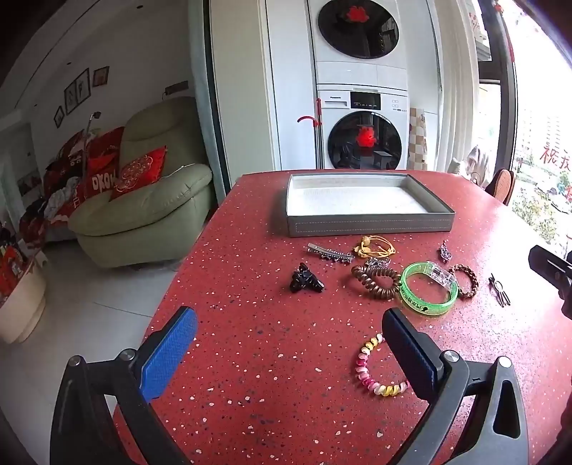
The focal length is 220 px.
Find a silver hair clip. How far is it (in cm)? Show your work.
Location: (330, 254)
Edges: (307, 248), (351, 260)
Apparent span = sqrt((351 - 307)^2 + (260 - 248)^2) = 46 px
Actual span ≈ 6.2 cm
Depth = focal length * actual span / apparent span = 220 * 6.2 / 46 = 29.7 cm
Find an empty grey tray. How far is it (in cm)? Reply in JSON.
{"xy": [368, 223], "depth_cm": 31.9}
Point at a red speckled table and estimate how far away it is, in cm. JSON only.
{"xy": [257, 322], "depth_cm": 21.8}
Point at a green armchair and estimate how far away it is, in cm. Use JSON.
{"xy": [150, 200], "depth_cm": 88.1}
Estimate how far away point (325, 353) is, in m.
0.18
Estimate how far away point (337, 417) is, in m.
0.13
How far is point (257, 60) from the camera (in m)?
0.79
